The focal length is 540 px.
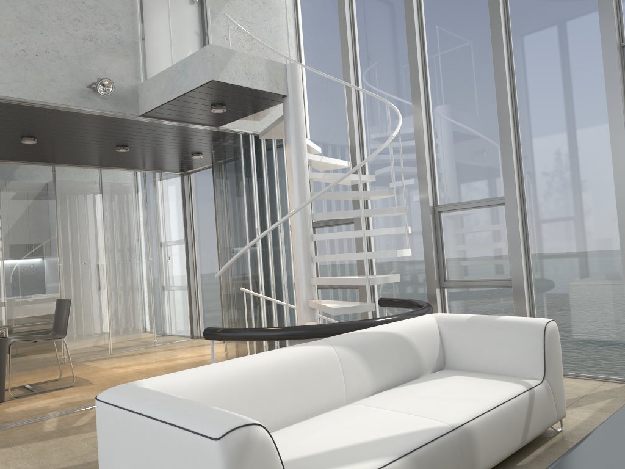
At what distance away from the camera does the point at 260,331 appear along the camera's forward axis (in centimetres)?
396

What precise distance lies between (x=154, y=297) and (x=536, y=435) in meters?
6.36

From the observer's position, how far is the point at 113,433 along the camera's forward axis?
2105 millimetres

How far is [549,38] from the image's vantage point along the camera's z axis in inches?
186

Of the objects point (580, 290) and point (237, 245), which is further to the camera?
point (237, 245)

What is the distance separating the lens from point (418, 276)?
5.76 m

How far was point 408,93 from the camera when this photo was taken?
580 centimetres

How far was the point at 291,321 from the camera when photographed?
21.9 feet

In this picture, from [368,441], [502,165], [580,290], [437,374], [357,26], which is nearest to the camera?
[368,441]

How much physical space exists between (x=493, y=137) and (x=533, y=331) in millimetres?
2379

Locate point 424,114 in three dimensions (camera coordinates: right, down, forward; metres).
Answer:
(1.15, -1.24, 5.58)

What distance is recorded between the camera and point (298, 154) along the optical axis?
5.01 m

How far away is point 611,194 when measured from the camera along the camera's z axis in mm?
4414

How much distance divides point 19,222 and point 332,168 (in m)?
4.21

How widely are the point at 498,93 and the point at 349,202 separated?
2142mm

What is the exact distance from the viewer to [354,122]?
20.4 ft

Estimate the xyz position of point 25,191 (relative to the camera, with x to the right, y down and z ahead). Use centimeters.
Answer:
(-377, -56, 710)

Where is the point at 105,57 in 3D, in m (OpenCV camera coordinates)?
(-1.96, -1.68, 5.12)

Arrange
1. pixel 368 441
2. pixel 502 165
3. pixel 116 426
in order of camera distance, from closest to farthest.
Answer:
pixel 116 426 → pixel 368 441 → pixel 502 165

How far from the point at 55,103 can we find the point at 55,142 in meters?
1.55

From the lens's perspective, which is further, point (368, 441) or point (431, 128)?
point (431, 128)

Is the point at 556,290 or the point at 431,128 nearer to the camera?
the point at 556,290

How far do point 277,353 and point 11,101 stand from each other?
340 centimetres
